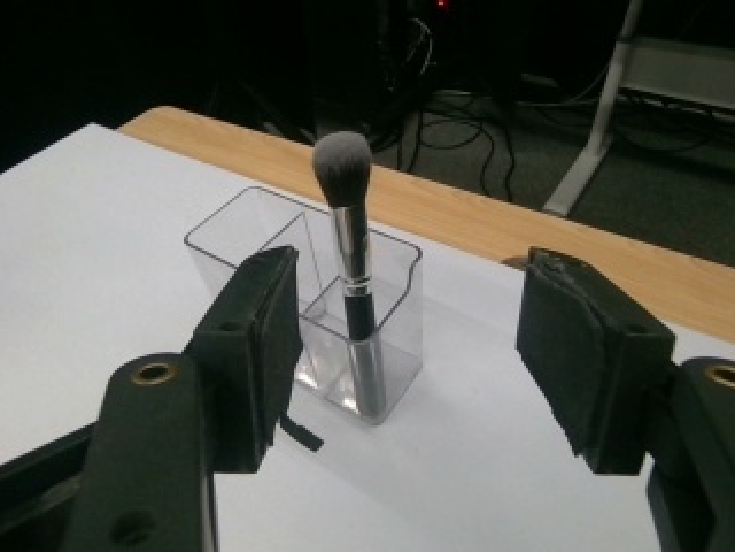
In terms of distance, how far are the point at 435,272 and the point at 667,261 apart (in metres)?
0.196

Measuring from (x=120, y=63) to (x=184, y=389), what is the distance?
1.409 m

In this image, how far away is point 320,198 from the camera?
0.503 meters

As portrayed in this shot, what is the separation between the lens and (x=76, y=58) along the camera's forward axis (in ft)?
3.719

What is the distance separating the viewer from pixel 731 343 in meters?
0.323

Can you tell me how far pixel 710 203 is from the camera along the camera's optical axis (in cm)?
147.6

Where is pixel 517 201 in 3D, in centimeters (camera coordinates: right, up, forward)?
(47.3, 23.4, 156.2)

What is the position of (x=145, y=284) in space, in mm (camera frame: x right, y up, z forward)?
(-183, -7, 413)

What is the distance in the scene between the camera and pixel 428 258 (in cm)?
40.2

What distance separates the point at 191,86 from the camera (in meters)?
1.452

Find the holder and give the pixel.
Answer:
(265,244)

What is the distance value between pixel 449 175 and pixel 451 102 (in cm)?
50.2

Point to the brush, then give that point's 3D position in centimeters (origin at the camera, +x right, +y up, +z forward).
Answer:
(352, 263), at (-0.8, 0.7, 27.3)

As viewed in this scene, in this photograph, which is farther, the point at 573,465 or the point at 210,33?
the point at 210,33

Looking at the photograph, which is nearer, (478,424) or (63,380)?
(478,424)

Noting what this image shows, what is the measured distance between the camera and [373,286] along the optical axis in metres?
0.300

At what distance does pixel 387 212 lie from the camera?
48.1 centimetres

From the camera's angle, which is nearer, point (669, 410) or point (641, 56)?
point (669, 410)

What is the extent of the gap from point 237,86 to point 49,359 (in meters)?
1.379
